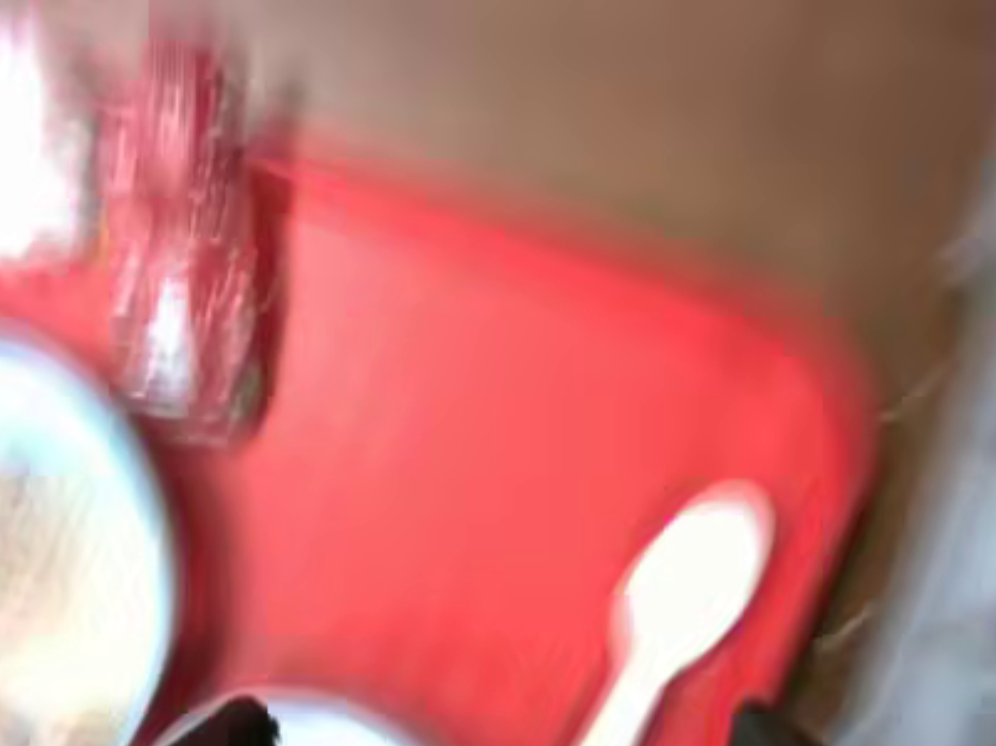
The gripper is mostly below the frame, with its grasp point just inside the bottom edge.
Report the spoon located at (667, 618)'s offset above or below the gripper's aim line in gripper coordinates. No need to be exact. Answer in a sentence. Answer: The up/down move of the end effector in its own frame that lines it up with the spoon located at (667, 618) is 9 centimetres down.
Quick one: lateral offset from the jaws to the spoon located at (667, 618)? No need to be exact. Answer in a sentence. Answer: Seen from the wrist camera, the spoon located at (667, 618) is offset from the fingertips by 5 centimetres right.
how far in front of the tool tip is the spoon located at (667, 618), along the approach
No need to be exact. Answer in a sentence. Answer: Along where the gripper points, the separation between its tips and the spoon located at (667, 618) is 14 centimetres.
